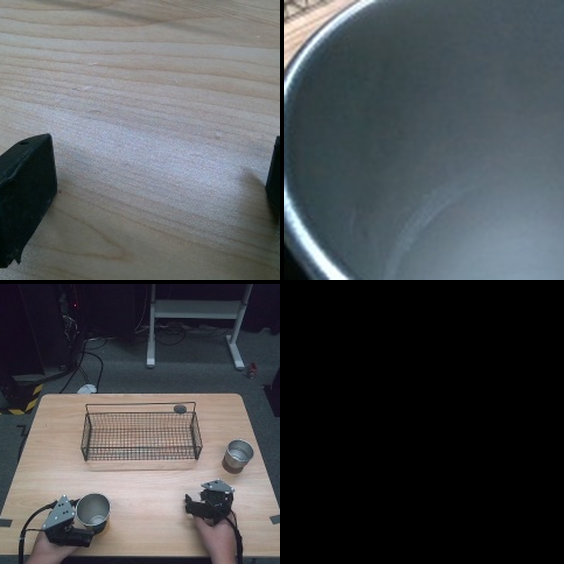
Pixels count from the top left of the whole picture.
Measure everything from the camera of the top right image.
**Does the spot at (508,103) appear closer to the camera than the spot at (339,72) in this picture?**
Nope.

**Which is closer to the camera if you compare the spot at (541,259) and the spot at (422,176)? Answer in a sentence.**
Measured from the camera, the closer of the spot at (541,259) and the spot at (422,176) is the spot at (422,176).

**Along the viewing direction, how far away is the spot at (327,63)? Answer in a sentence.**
The camera sees the spot at (327,63) at a depth of 7.6 centimetres.

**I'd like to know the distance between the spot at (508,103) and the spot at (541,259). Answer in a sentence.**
Taking depth into account, the spot at (508,103) and the spot at (541,259) are 6.0 centimetres apart.

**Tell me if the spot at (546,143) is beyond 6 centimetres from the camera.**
Yep.

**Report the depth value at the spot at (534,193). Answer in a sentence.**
In camera coordinates, the spot at (534,193) has a depth of 12.7 centimetres.

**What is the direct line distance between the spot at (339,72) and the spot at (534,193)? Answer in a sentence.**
From the spot at (339,72) to the spot at (534,193) it is 6.6 centimetres.

